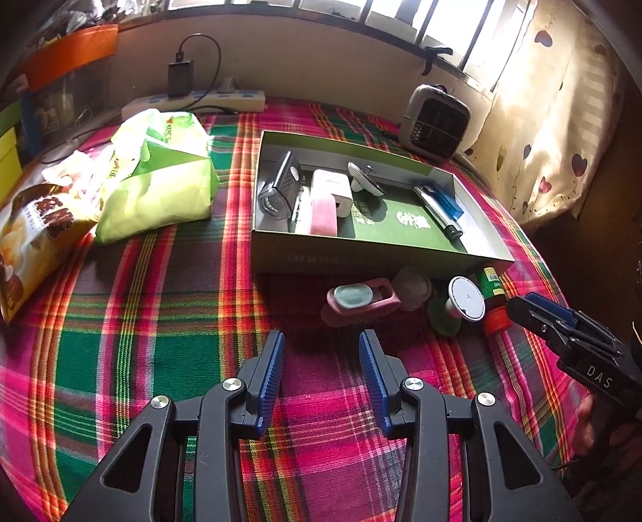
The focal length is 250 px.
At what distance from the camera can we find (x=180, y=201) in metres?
0.141

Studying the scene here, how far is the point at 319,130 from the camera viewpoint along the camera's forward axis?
1.064 ft

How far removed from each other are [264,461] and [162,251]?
0.141m

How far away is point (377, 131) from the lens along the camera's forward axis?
16.30 inches

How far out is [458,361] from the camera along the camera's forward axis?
0.148m

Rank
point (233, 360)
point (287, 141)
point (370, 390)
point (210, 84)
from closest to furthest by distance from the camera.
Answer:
point (370, 390) < point (233, 360) < point (287, 141) < point (210, 84)

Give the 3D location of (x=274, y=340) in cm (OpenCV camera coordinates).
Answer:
(-2.0, 3.0, 10.7)

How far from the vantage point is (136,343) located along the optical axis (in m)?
0.103

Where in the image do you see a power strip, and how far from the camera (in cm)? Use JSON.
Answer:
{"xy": [208, 102], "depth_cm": 29.7}

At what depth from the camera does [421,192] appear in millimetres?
258

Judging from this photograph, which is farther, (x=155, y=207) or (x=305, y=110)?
(x=305, y=110)

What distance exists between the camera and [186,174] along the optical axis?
133 millimetres

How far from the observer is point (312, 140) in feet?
0.728

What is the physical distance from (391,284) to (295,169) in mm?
123

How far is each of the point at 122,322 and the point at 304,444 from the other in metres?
0.120

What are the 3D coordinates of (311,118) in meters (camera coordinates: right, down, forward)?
(-0.014, -0.268, 0.368)

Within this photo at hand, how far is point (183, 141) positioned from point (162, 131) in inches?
1.09

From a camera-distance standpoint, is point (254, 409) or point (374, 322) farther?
point (374, 322)
